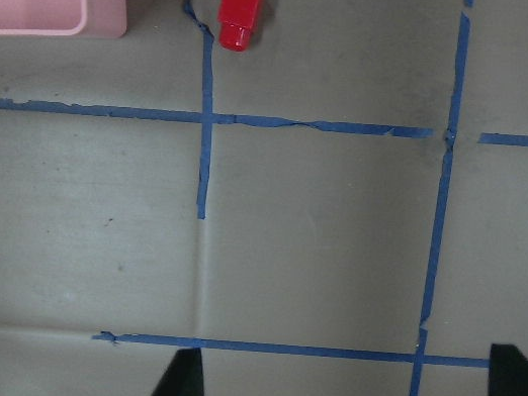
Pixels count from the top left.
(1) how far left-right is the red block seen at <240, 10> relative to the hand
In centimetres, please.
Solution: 7.2 centimetres left
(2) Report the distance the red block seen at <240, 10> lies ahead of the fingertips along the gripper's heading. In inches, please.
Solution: 10.6 inches
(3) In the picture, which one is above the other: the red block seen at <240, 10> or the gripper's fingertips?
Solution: the red block seen at <240, 10>
